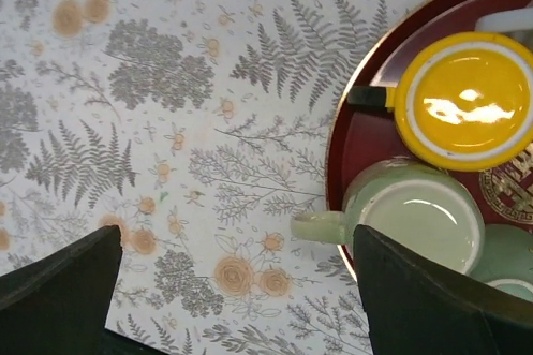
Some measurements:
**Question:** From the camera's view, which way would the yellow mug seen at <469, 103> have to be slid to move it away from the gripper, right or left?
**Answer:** right

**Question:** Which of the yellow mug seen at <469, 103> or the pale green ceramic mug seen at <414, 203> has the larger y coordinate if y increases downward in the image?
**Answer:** the pale green ceramic mug

